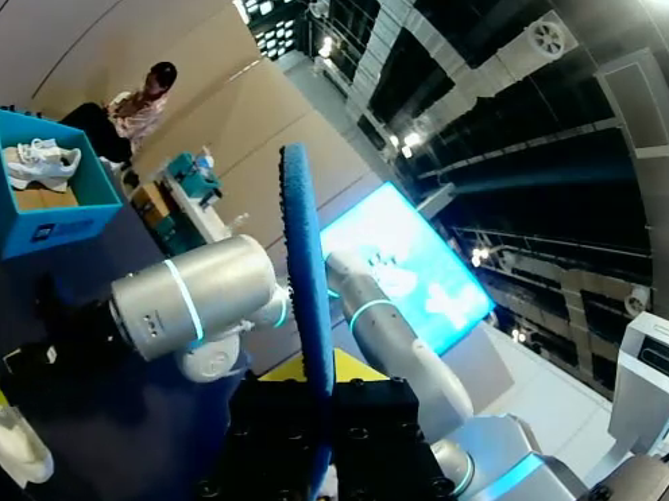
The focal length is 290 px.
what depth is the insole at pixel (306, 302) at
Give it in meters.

About 0.07 metres.

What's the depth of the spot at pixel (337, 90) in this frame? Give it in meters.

About 6.75 metres.

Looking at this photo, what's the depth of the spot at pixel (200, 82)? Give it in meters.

About 2.12 metres.

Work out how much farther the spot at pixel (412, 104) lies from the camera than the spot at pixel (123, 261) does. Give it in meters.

About 4.42 metres.

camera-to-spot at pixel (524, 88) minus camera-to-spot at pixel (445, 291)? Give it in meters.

About 1.29 metres.

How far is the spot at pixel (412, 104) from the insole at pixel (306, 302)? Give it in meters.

About 6.05 metres.

